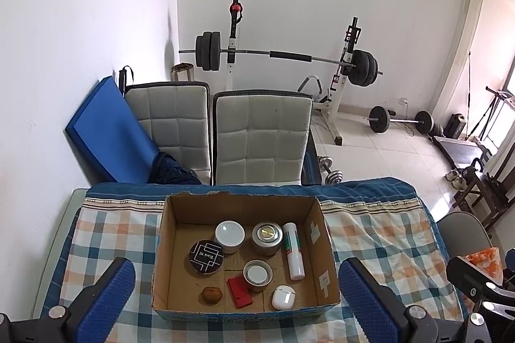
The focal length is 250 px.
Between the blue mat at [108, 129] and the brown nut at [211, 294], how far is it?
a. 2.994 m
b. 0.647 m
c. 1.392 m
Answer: b. 0.647 m
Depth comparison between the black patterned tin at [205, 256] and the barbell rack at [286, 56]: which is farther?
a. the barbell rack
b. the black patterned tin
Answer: a. the barbell rack
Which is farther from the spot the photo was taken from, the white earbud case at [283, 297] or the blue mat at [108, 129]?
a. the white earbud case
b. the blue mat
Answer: b. the blue mat
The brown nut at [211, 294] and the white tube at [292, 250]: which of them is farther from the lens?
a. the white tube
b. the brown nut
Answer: a. the white tube
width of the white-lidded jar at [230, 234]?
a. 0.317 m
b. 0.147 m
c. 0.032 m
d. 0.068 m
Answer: d. 0.068 m
